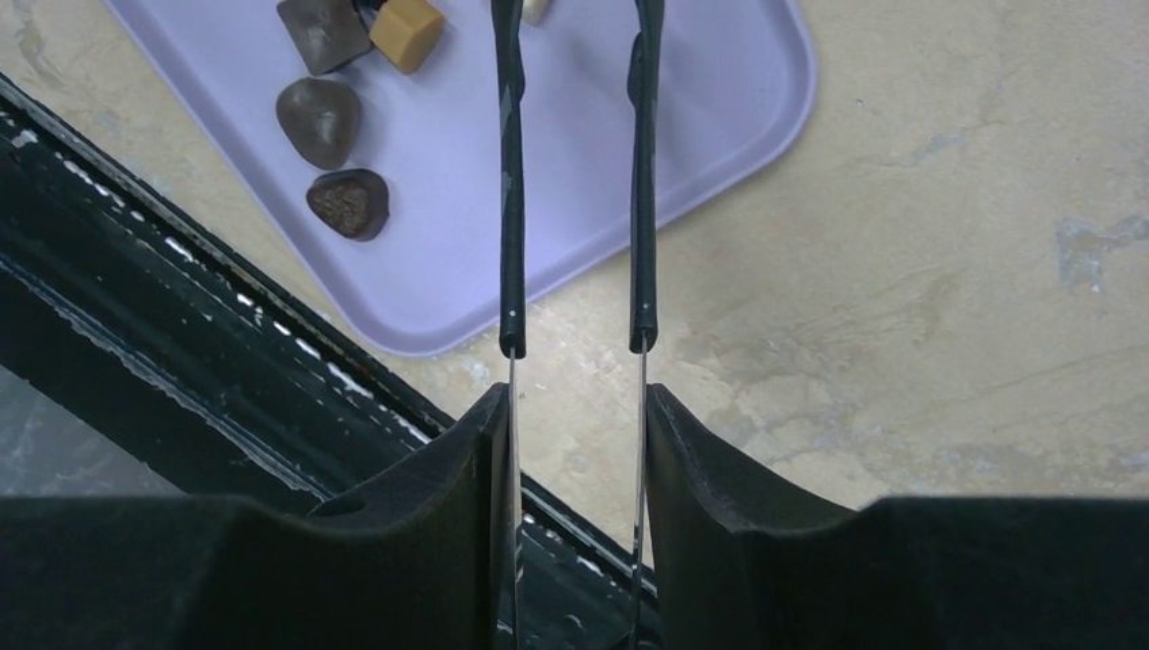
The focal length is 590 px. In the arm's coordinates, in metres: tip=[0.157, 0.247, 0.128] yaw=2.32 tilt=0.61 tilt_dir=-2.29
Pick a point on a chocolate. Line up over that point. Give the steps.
Chocolate: at (348, 195)
Spot straight below the gripper: (600, 290)
Gap right in the image ≈ -0.101 m
Gap up in the image ≈ 0.042 m
Image right, in the arm's axes = (cos(yaw), sin(yaw)) = (cos(2.32), sin(2.32)) = (-0.681, 0.732)
Image up, in the arm's axes = (-sin(yaw), cos(yaw)) = (-0.732, -0.681)
Move = gap right · image right + gap up · image up = -0.101 · (-0.681, 0.732) + 0.042 · (-0.732, -0.681) = (0.038, -0.103) m
Target = tip + move = (0.157, 0.247) + (0.038, -0.103) = (0.195, 0.144) m
Distance to move = √(0.038² + (-0.103)²) = 0.110 m
Lined up before moving (within 0.02 m)? 0.110 ≥ 0.02, so no
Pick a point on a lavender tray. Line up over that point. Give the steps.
Lavender tray: at (408, 283)
Spot straight below the gripper: (600, 290)
Gap right in the image ≈ -0.086 m
Gap up in the image ≈ 0.003 m
Image right, in the arm's axes = (cos(yaw), sin(yaw)) = (cos(2.32), sin(2.32)) = (-0.681, 0.732)
Image up, in the arm's axes = (-sin(yaw), cos(yaw)) = (-0.732, -0.681)
Move = gap right · image right + gap up · image up = -0.086 · (-0.681, 0.732) + 0.003 · (-0.732, -0.681) = (0.056, -0.065) m
Target = tip + move = (0.157, 0.247) + (0.056, -0.065) = (0.213, 0.182) m
Distance to move = √(0.056² + (-0.065)²) = 0.086 m
Lined up before moving (within 0.02 m)? 0.086 ≥ 0.02, so no
